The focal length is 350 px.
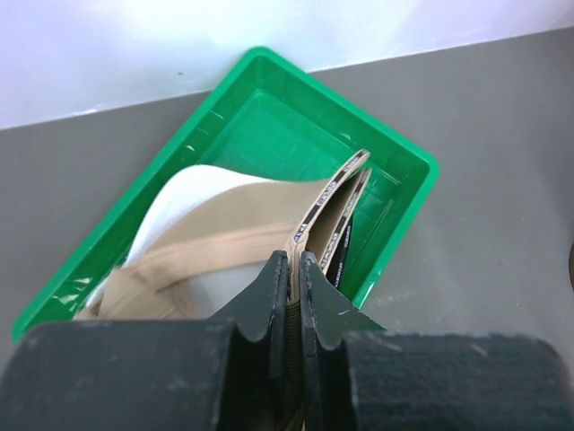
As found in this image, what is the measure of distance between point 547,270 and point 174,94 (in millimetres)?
505

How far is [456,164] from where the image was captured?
1.466 ft

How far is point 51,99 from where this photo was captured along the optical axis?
37.2 centimetres

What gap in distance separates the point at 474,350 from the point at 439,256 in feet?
1.36

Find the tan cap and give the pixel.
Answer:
(215, 256)

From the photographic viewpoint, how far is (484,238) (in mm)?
427

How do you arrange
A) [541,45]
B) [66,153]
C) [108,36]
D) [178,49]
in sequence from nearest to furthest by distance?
[108,36], [178,49], [66,153], [541,45]

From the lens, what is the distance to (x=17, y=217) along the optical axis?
1.221 ft

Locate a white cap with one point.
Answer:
(193, 193)

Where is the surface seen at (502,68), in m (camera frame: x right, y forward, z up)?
(0.299, 0.491, 0.209)

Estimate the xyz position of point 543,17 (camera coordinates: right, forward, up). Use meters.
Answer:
(0.351, 0.484, 0.277)

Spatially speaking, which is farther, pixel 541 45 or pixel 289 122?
pixel 541 45

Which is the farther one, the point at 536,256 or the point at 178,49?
the point at 536,256

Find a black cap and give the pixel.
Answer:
(342, 251)

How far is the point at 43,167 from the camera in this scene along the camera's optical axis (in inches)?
15.26

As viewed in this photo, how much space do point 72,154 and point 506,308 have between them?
53.4 centimetres

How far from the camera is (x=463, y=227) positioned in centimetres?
42.7

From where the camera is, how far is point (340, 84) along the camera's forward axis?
455mm

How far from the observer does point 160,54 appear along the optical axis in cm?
35.7

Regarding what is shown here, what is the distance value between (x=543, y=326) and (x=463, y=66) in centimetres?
35.2
